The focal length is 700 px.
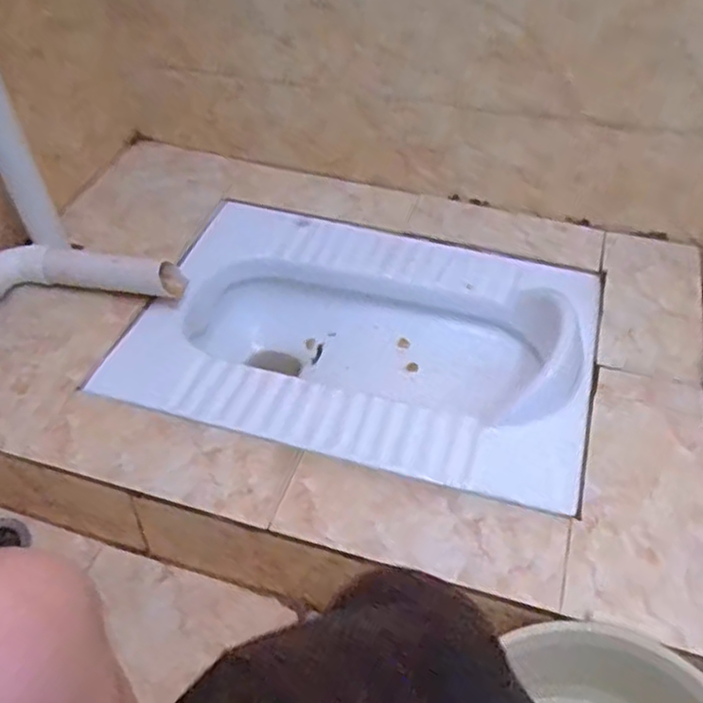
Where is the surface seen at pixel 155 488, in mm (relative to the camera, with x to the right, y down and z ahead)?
(-213, 149, 759)

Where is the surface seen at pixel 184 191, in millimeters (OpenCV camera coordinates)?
(-265, -255, 1114)

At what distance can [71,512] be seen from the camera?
845mm

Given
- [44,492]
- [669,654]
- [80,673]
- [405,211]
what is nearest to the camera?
[80,673]

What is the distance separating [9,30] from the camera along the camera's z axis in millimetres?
941

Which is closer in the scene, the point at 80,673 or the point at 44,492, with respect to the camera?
the point at 80,673

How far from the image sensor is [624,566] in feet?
2.246

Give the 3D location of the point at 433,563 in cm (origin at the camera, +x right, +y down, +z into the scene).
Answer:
(8.2, 21.1, 69.4)

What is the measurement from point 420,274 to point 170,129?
523 mm

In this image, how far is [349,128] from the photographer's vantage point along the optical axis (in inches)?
43.07

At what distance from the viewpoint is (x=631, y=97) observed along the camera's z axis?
3.111 feet

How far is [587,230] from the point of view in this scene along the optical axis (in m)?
1.073

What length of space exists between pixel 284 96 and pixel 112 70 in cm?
27.6

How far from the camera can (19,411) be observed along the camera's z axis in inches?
32.75

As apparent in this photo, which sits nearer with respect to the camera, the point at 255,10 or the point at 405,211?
the point at 255,10

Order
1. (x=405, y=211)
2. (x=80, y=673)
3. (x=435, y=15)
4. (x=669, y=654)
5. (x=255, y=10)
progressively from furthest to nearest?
(x=405, y=211)
(x=255, y=10)
(x=435, y=15)
(x=669, y=654)
(x=80, y=673)

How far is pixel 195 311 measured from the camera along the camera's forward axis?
3.344 ft

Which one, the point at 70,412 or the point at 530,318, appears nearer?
the point at 70,412

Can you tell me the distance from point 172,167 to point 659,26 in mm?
744

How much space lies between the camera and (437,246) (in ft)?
3.330

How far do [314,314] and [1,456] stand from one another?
0.461 metres

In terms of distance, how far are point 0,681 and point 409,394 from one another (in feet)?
2.227

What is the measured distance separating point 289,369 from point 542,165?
485 mm
